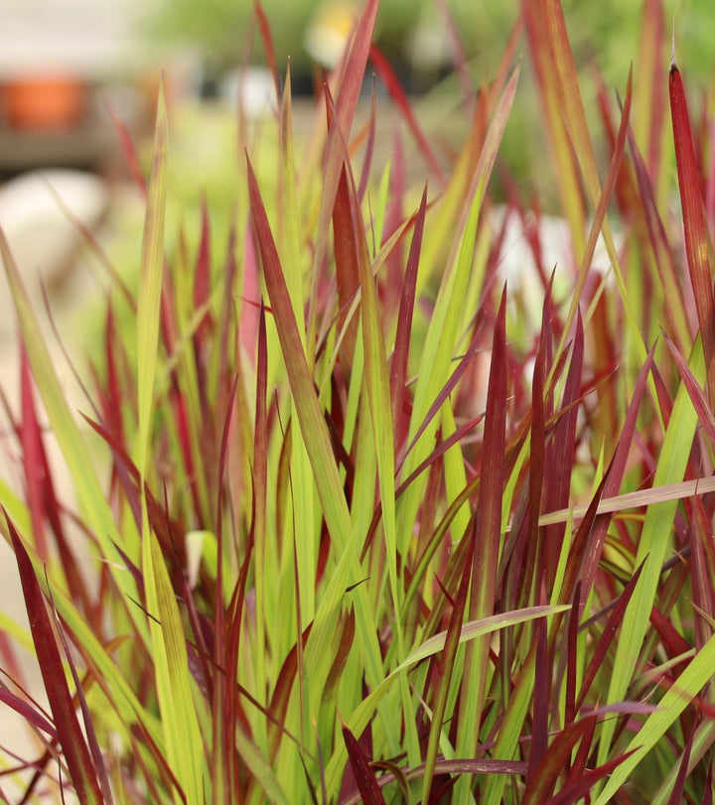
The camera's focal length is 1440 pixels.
1. Tell me the width of the green grass blade at pixel column 151, row 281 in the real world. (Unit: centimetres) No need to be exact.
1 centimetre
2. distance camera the green grass blade at pixel column 151, row 281
(Unit: centimetres) No need to be exact.
66 centimetres
3. How far apart are the red grass blade at pixel column 406, row 328 and the green grass blade at pixel column 151, row 281 in real space, point to point? (Unit: centimetres) No need to be exact.
12 centimetres
